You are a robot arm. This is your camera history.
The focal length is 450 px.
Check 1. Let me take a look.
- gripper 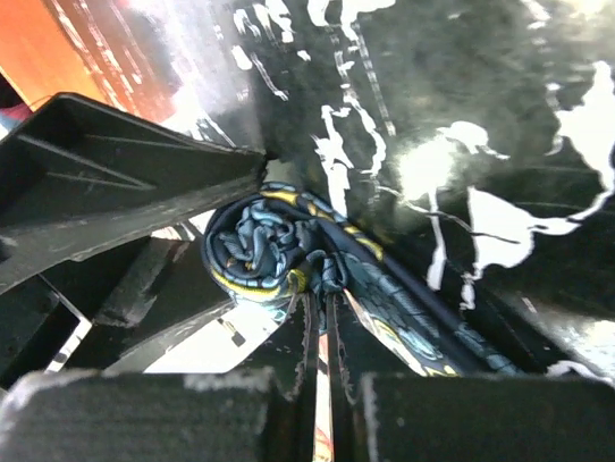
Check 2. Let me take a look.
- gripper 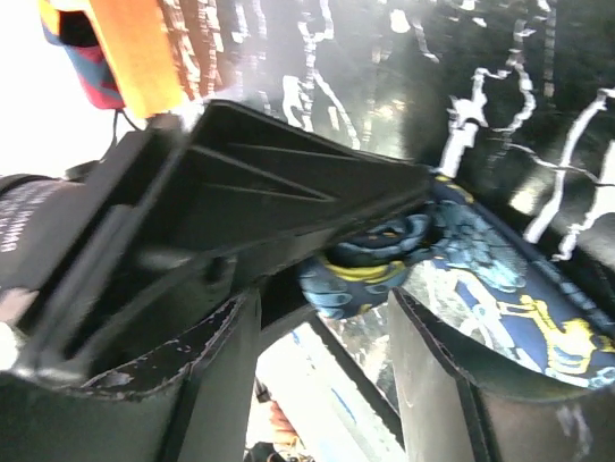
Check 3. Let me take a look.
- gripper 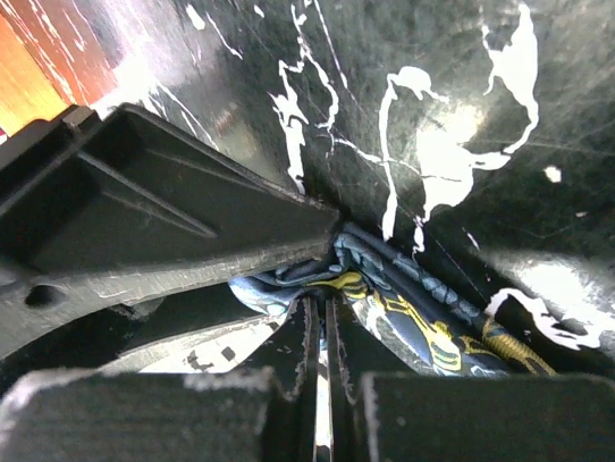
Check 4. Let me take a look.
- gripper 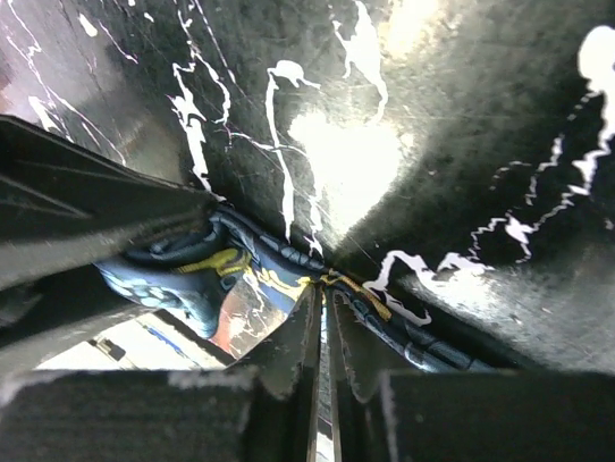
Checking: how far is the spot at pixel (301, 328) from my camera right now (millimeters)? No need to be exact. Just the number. 106
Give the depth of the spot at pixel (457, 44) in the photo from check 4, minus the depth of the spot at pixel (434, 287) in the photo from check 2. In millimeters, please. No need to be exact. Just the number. -123
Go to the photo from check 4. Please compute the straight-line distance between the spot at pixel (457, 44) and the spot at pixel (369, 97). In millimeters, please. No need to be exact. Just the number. 21
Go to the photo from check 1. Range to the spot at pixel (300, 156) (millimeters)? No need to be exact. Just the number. 128
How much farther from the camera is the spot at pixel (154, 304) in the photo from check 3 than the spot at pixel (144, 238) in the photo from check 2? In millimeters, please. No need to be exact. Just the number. 41
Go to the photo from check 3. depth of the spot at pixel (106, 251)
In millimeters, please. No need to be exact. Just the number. 121
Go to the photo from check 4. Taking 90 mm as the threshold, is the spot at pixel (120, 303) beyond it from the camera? yes
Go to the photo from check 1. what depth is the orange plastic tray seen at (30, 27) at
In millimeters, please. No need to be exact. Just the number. 313
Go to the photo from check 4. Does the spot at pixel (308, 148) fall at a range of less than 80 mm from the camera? no
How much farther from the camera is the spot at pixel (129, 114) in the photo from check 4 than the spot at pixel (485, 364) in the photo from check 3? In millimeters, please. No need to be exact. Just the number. 46
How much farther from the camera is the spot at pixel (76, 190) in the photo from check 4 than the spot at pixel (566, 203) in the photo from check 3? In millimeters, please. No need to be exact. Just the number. 81
